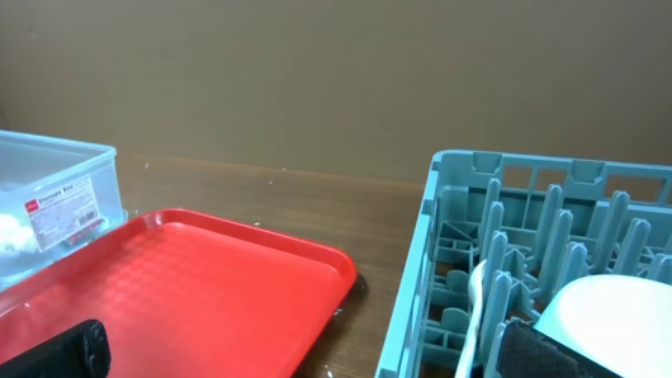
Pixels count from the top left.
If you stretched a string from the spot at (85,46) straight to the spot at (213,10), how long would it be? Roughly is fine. 28 centimetres.
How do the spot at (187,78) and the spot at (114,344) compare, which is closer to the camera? The spot at (114,344).
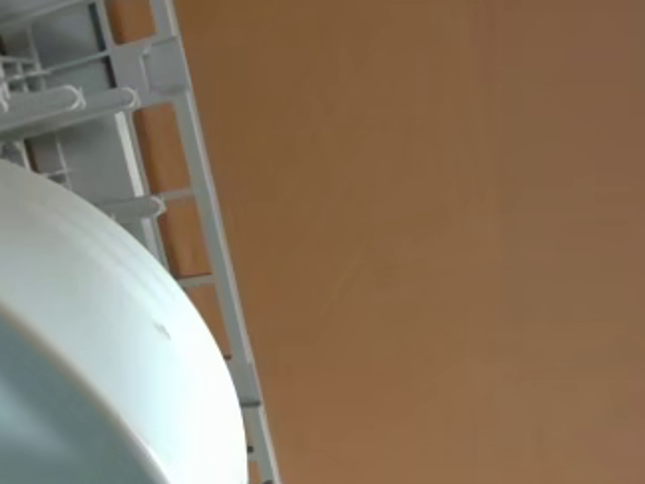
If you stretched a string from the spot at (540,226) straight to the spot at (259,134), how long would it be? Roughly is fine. 22 centimetres.
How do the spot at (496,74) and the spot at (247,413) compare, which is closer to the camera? The spot at (247,413).
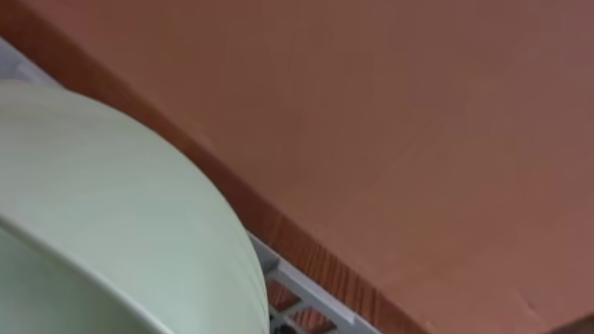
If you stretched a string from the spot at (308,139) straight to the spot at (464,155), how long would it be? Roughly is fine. 13 centimetres.
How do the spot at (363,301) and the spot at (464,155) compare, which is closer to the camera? The spot at (464,155).
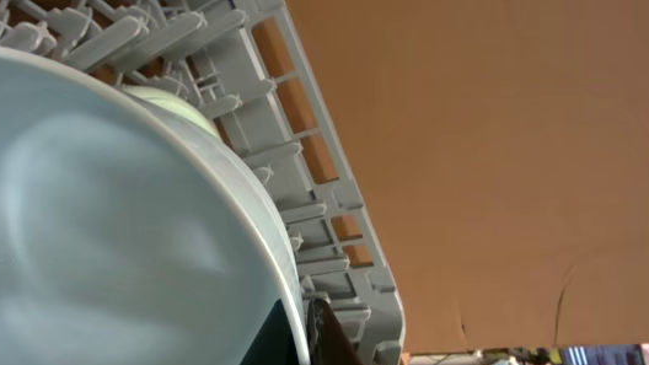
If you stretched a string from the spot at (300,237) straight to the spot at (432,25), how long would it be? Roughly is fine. 27 centimetres.
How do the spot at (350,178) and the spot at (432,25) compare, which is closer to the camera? The spot at (350,178).
